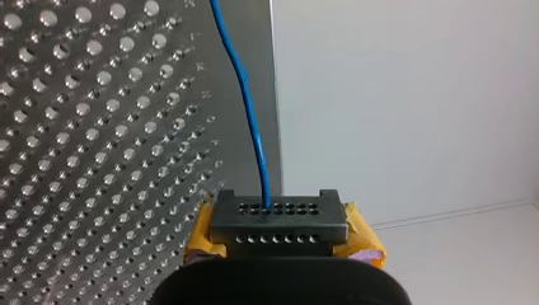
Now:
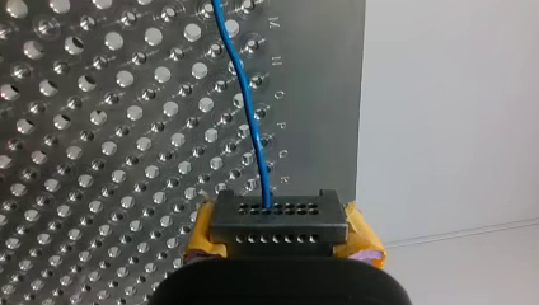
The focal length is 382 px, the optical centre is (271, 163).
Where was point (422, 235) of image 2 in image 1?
[389, 217]
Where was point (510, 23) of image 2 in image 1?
[469, 19]
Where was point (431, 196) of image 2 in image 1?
[396, 180]
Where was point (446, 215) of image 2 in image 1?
[411, 198]
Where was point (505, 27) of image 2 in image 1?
[464, 22]
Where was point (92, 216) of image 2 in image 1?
[62, 214]
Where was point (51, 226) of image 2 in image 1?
[28, 222]
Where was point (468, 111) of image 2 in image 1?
[430, 101]
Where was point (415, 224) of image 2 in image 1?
[381, 206]
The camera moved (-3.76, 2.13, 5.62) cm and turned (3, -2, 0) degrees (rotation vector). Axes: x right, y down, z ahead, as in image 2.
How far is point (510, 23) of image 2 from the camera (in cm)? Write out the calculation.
In image 1: (469, 19)
Lens distortion: small
Without the rotation = (469, 19) rotated by (-3, 2, 0) degrees = (482, 39)
Disparity in x = 482 − 510 = -28 px
Pixels from centre = 482 − 271 = 211 px
Depth = (focal length × move right − pixels from centre × move ahead) ÷ disparity = (382 × (-3.76) − 211 × 5.62) ÷ (-28) = (-1436.32 − 1185.82) ÷ (-28) = -2622.14 ÷ (-28) = 93.6 cm
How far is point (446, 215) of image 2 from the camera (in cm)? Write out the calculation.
In image 1: (411, 198)
Lens distortion: small
Without the rotation = (411, 198) rotated by (-3, 2, 0) degrees = (427, 219)
Disparity in x = 427 − 446 = -19 px
Pixels from centre = 427 − 271 = 156 px
Depth = (focal length × move right − pixels from centre × move ahead) ÷ disparity = (382 × (-3.76) − 156 × 5.62) ÷ (-19) = (-1436.32 − 876.72) ÷ (-19) = -2313.04 ÷ (-19) = 121.7 cm
